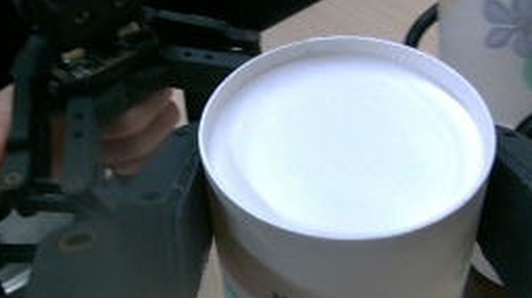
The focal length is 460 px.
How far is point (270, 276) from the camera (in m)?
0.076
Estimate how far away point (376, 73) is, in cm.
9.4
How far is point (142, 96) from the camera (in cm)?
21.5
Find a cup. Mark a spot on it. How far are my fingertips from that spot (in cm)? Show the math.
Where the fingertips would meet: at (335, 150), depth ≈ 11.2 cm
Cup: at (349, 188), depth ≈ 7.7 cm
Forward = object depth - fingertip depth = 7.7 - 11.2 = -3.5 cm
Right of the fingertips ≈ 0.0 cm
Down from the fingertips ≈ 0.4 cm
Total distance = √(forward² + right² + down²) = √((-3.5)² + 0.0² + 0.4²) = 3.5 cm
